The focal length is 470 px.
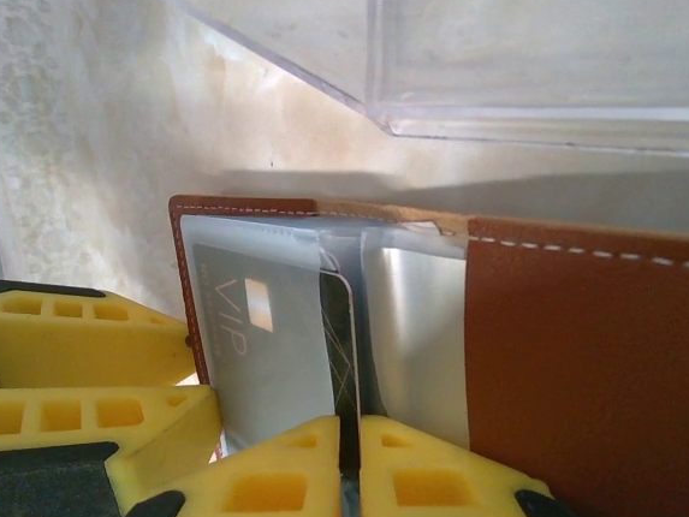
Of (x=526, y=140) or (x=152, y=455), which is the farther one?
(x=152, y=455)

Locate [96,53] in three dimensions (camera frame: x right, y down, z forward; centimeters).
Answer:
(-9.5, -7.8, 18.0)

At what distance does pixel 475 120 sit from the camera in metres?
0.072

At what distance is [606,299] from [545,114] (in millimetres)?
26

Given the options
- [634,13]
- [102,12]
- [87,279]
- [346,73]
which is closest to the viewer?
[634,13]

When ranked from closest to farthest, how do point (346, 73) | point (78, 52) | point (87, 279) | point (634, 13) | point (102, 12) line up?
1. point (634, 13)
2. point (346, 73)
3. point (102, 12)
4. point (78, 52)
5. point (87, 279)

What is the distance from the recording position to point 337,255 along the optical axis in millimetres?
86

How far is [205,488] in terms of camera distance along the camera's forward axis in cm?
6.4

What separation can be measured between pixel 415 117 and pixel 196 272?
75 millimetres

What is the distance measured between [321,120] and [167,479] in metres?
0.087

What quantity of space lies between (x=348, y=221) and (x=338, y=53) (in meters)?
0.032

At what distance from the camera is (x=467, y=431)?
7.6 centimetres

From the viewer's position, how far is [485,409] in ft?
0.238

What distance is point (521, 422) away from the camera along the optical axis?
68mm

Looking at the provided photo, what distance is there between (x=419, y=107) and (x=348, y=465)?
6.9cm

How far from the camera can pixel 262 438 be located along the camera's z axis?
0.395 feet

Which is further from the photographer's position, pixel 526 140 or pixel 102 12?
pixel 102 12

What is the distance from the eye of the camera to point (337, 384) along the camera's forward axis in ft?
0.305

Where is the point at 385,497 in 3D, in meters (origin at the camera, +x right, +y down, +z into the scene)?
(0.005, 0.031, 0.062)

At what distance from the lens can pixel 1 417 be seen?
3.88 inches

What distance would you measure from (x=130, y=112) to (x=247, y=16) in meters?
0.081

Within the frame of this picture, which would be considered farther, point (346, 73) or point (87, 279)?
point (87, 279)

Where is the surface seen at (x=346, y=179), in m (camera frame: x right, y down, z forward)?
(0.000, -0.016, 0.095)
